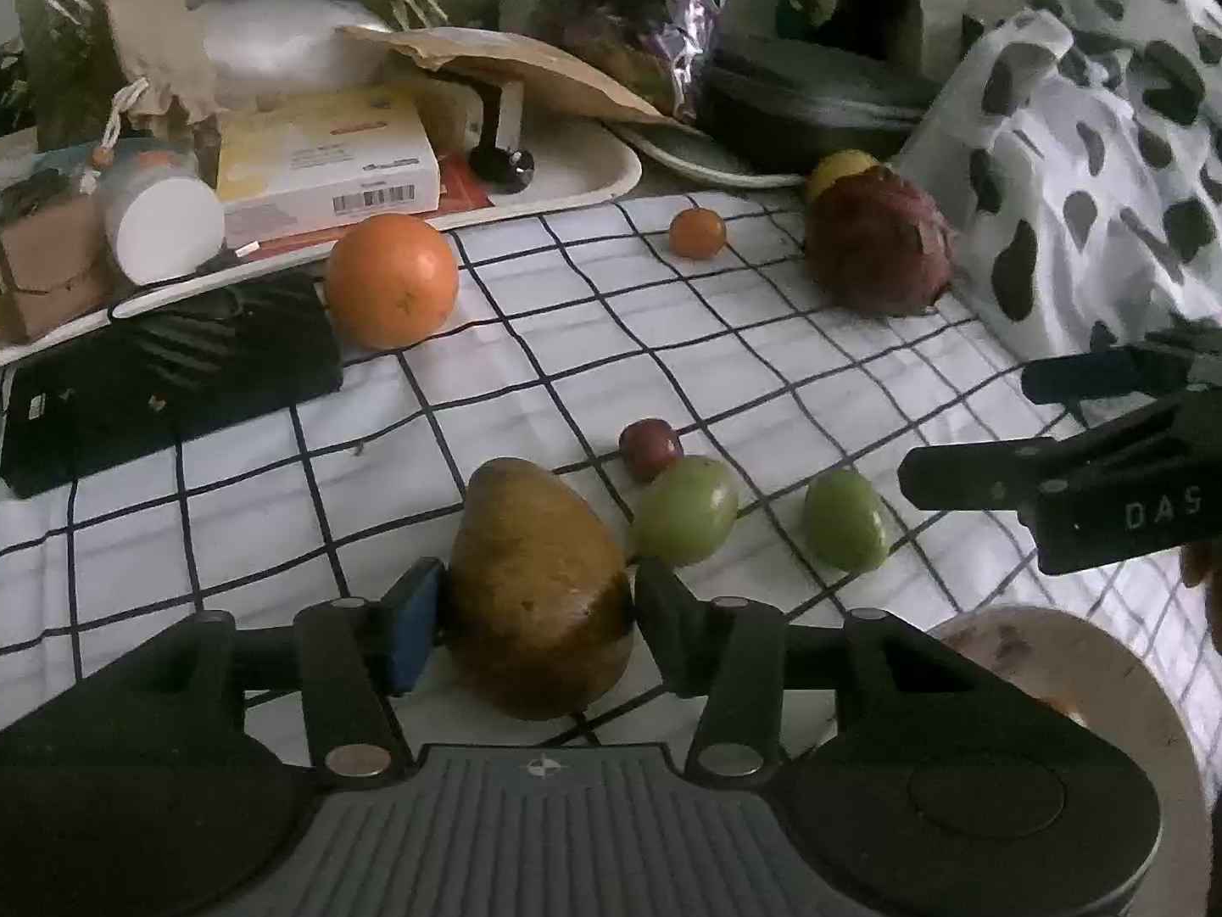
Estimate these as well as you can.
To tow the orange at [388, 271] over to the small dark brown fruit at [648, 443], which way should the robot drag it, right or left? right
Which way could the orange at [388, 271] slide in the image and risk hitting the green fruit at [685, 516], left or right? right
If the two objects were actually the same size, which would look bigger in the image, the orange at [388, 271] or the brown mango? the brown mango
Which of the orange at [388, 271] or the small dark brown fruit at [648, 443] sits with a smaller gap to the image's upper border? the orange
